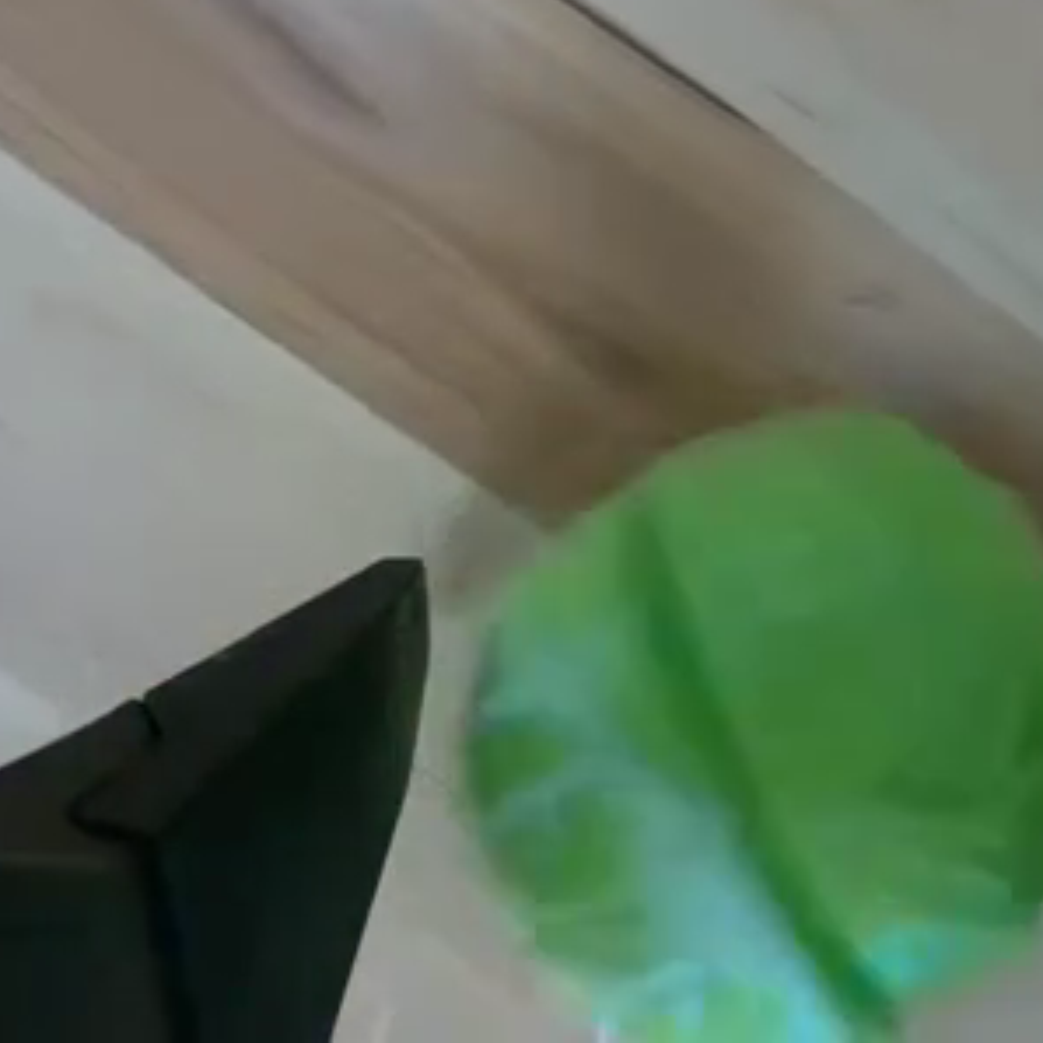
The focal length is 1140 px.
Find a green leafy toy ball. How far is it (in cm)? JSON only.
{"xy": [782, 712], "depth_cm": 8.5}
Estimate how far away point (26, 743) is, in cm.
11.2
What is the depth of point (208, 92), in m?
0.104
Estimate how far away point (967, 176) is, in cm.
10.7
